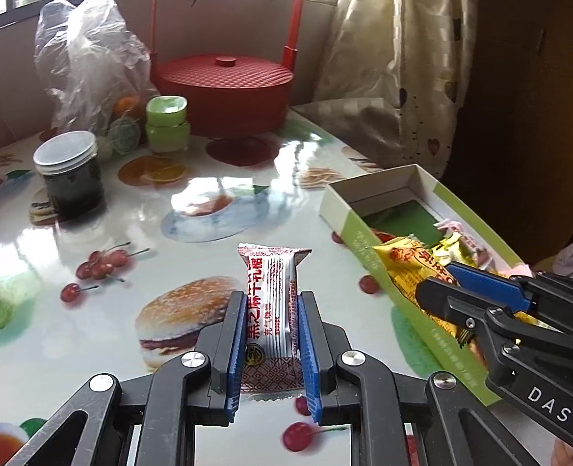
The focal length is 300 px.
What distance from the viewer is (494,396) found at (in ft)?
0.503

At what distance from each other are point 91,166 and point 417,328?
1.103ft

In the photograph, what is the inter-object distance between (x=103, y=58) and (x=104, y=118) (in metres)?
0.077

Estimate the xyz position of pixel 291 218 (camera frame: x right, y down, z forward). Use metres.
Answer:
(0.005, -0.014, 0.294)

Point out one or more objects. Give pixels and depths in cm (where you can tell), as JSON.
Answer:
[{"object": "patterned curtain", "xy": [407, 43], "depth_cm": 53.1}, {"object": "clear plastic bag", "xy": [89, 56]}, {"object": "green jar", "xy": [167, 123], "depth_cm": 31.0}, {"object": "dark jar", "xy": [73, 179], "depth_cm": 23.6}, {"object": "red lidded basket", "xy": [222, 85], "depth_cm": 34.8}]

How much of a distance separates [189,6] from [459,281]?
56.9cm

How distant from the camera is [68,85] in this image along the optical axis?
9.74 inches

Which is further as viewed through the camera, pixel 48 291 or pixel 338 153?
pixel 338 153

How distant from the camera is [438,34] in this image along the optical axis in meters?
0.506

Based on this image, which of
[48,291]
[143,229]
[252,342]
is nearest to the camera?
[252,342]

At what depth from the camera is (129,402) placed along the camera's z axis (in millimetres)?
63

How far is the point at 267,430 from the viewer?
15.5cm

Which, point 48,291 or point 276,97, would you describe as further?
point 276,97

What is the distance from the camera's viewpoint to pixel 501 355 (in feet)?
0.268

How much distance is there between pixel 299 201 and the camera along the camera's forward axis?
315mm

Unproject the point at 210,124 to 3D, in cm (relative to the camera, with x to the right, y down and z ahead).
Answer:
(-10.1, -14.4, 37.4)

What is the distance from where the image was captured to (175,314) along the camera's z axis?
7.93 inches

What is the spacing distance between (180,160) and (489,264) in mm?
381
